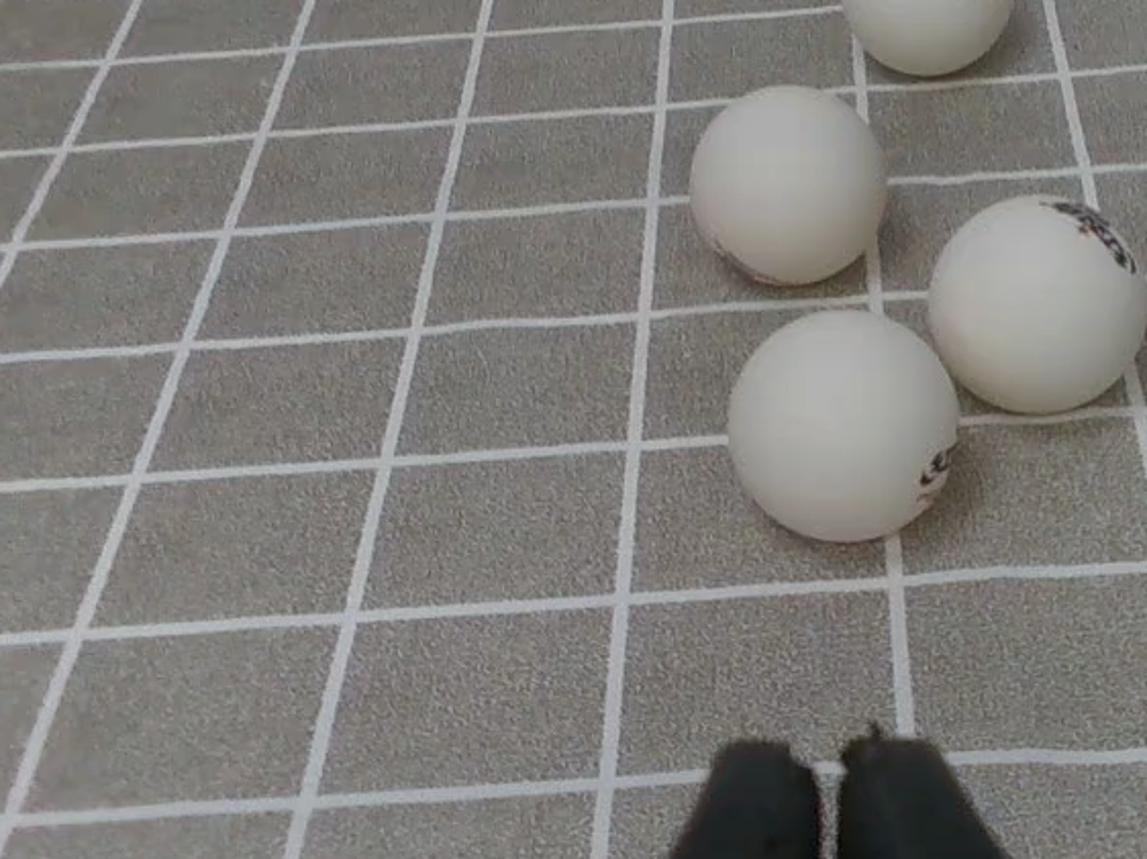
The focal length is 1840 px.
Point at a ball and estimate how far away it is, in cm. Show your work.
Location: (845, 400)
Edge pixels: (727, 426), (958, 426)
Size in the image = 958 - 727 = 231 px
True size ≈ 3.9 cm
Depth = focal length · true size / size in the image = 1840 · 3.9 / 231 = 31.1 cm
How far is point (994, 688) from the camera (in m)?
0.293
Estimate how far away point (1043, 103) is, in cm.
42.2
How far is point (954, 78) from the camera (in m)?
0.432
